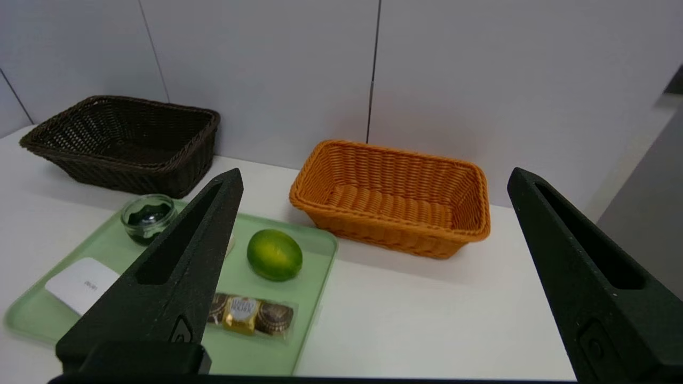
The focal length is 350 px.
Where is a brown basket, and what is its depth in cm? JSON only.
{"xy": [399, 200], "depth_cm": 62.7}
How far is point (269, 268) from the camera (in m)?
0.460
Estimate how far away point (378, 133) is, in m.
0.611
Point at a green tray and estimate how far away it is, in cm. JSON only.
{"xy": [39, 316], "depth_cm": 44.0}
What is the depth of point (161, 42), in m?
0.599
